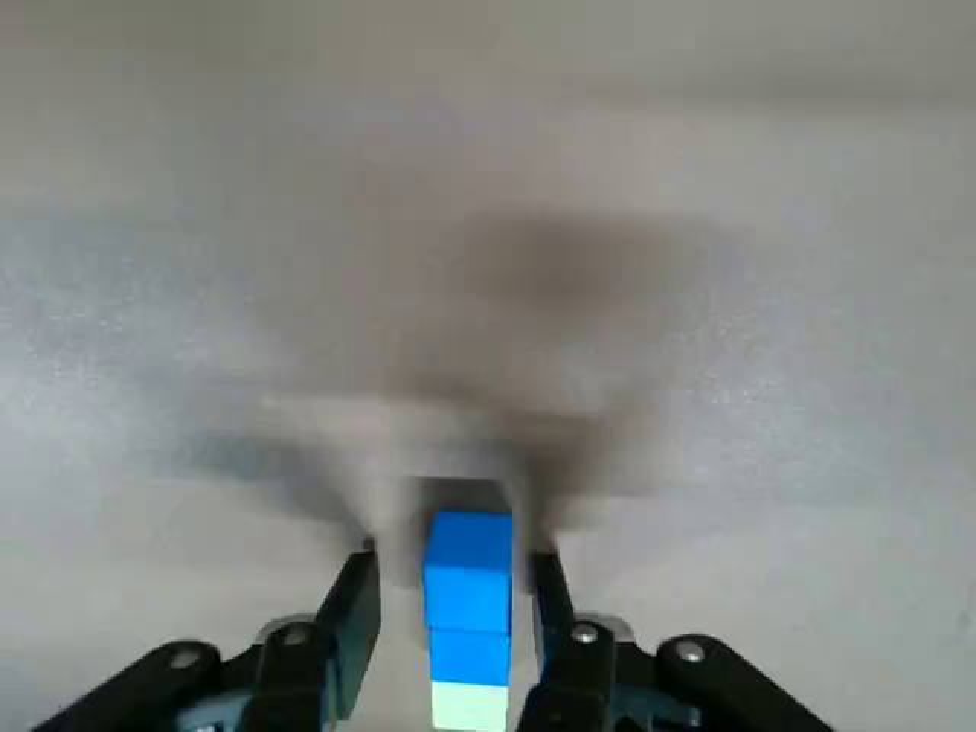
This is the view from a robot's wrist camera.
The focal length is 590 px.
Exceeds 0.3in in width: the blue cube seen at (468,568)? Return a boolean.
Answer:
True
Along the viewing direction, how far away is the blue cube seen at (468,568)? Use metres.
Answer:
0.128m
